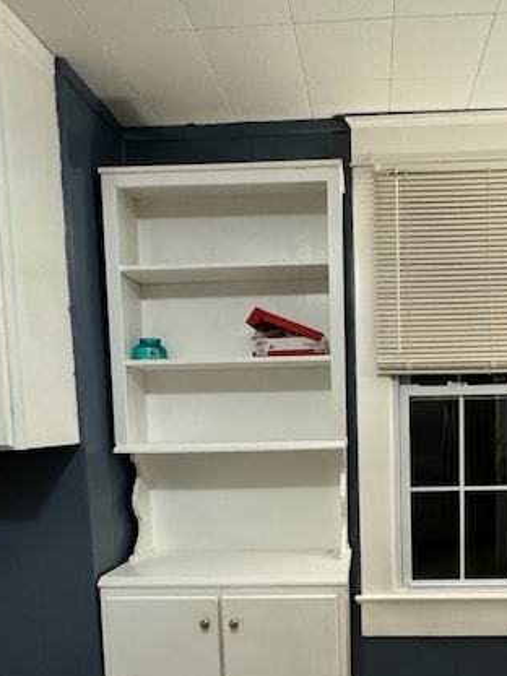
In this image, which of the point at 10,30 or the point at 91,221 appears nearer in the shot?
the point at 10,30

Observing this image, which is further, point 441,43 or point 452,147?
point 452,147

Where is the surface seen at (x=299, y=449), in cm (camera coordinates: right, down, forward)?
(18, 42, 206)

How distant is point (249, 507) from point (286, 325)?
76 centimetres

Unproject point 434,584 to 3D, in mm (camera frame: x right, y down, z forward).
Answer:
(755, 1029, 2148)

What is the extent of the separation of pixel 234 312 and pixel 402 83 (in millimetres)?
1010

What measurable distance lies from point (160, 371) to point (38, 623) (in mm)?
1023

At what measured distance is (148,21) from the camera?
1.93m

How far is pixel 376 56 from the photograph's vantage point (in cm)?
200

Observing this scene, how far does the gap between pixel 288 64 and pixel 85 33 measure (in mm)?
608

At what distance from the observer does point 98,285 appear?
229 cm

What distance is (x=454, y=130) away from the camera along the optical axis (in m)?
2.28

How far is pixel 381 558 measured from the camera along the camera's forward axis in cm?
214

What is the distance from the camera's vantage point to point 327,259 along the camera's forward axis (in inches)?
85.0

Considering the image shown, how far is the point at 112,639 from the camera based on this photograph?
1.90 meters

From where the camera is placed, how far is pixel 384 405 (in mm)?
2232

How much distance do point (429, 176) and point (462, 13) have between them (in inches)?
23.6

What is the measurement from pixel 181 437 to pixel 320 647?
3.30 feet

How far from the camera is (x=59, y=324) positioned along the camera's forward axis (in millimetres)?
2027

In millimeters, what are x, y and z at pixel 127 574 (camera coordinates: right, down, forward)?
(-440, 845, 1983)
